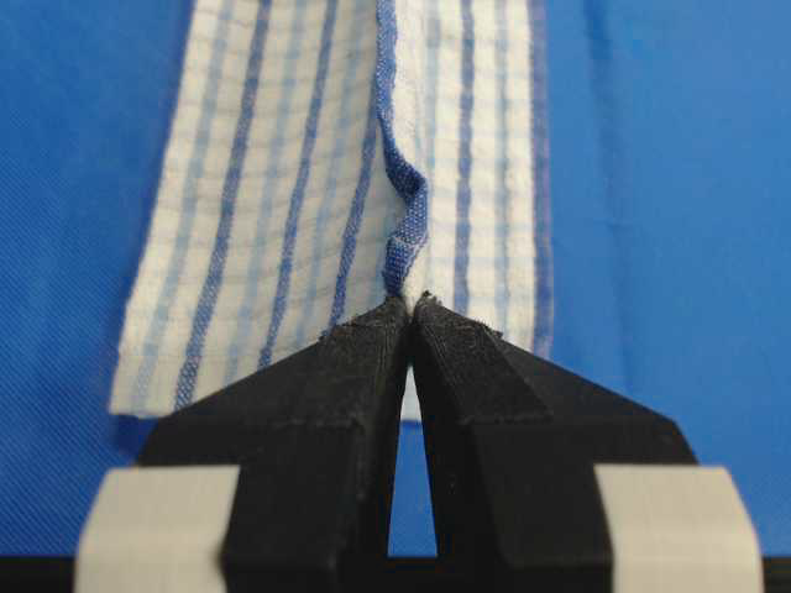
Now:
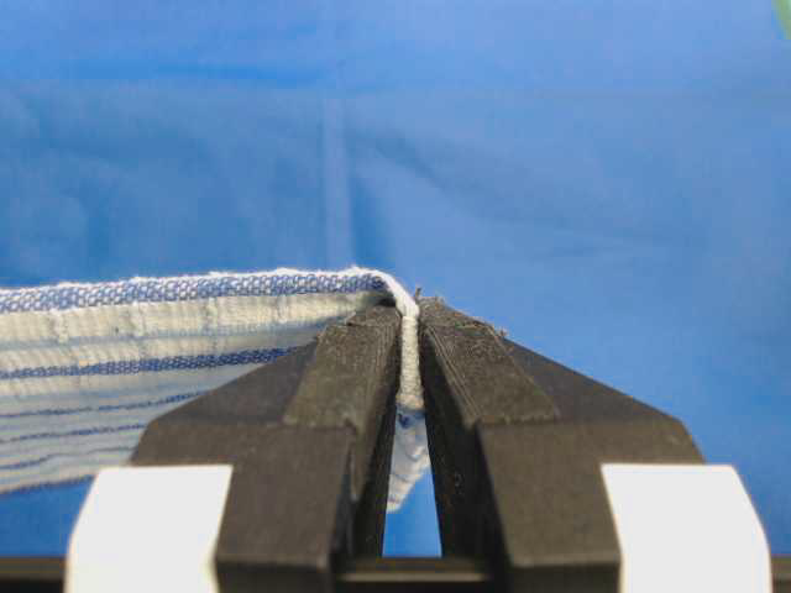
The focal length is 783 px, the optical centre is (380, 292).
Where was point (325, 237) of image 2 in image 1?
out of view
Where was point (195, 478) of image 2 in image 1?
on the gripper
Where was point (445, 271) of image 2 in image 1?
out of view
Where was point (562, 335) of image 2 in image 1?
out of view
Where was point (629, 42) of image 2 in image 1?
out of view
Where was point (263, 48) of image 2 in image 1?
out of view
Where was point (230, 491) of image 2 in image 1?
on the gripper
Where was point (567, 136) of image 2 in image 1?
out of view
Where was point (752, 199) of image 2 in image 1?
out of view
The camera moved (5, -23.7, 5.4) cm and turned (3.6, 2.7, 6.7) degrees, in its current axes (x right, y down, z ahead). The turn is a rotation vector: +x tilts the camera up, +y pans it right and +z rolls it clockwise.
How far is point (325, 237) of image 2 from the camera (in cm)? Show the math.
Match in image 1: out of view, so can't triangulate
Depth by eye ≈ 34.4 cm
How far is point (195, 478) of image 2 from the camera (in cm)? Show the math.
Match in image 1: it moves with the camera, so can't triangulate
Depth by eye ≈ 7.2 cm
